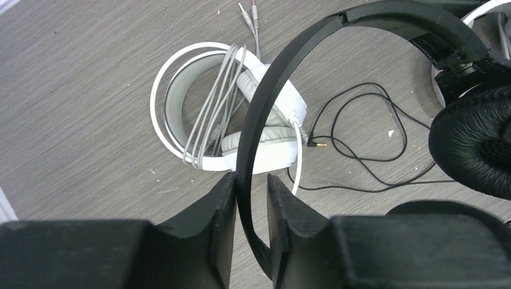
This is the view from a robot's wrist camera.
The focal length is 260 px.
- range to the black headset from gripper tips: 112 mm.
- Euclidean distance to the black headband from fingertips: 110 mm.
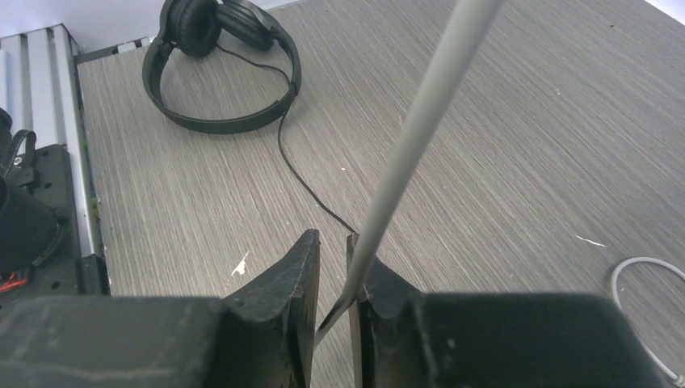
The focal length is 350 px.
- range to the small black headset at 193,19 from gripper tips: 332 mm.
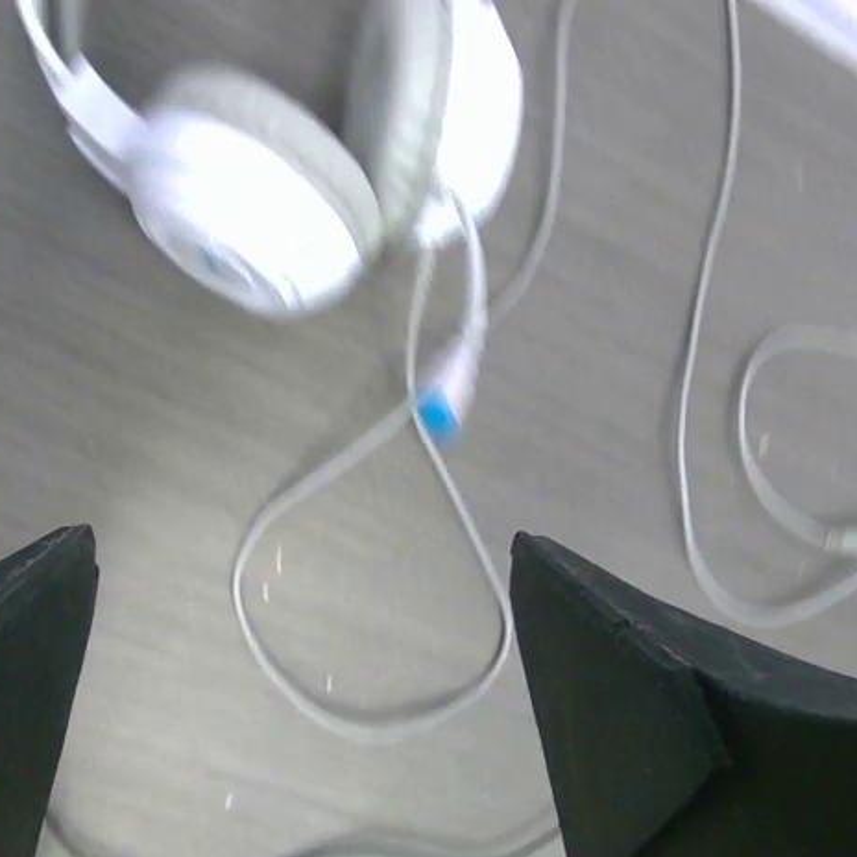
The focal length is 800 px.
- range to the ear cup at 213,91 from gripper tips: 191 mm.
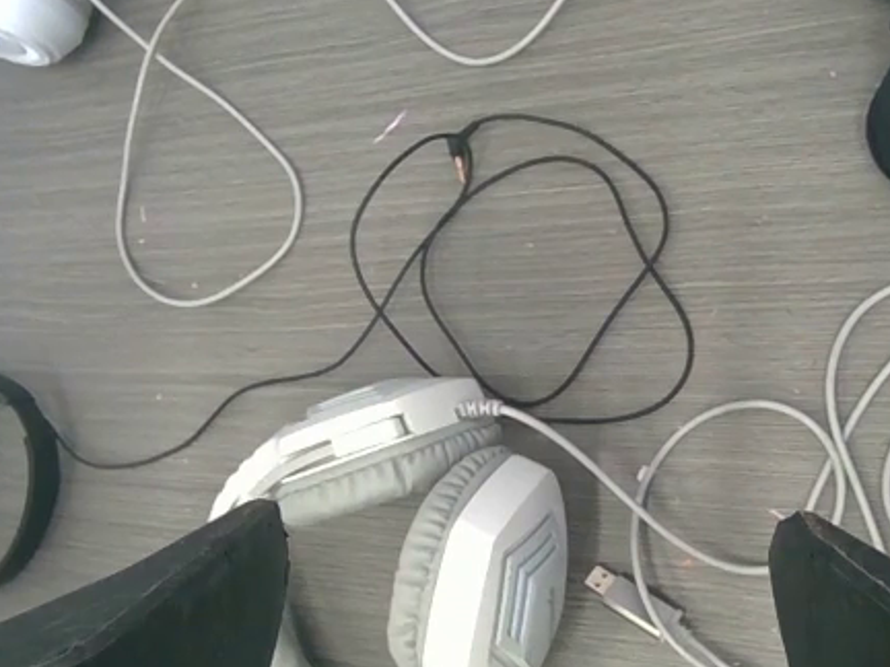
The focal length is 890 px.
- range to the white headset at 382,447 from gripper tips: 241 mm.
